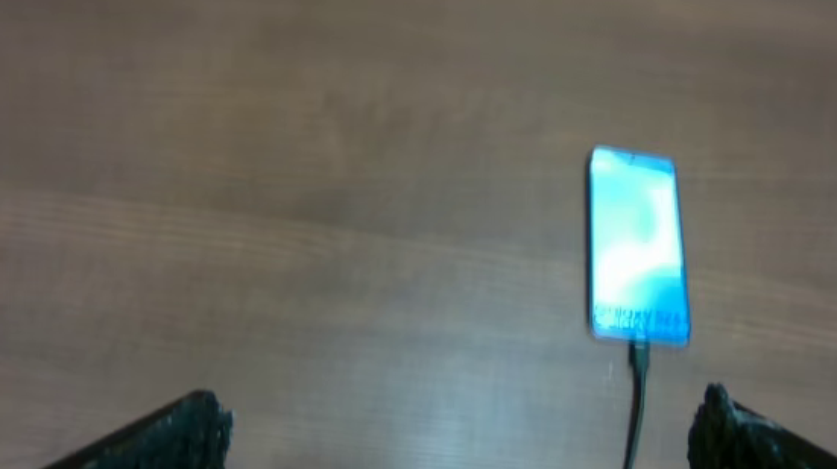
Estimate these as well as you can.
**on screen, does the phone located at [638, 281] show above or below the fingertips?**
above

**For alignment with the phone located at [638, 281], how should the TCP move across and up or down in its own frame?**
right by 5.1 inches and down by 4.5 inches

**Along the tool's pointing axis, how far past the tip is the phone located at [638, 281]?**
9.7 inches

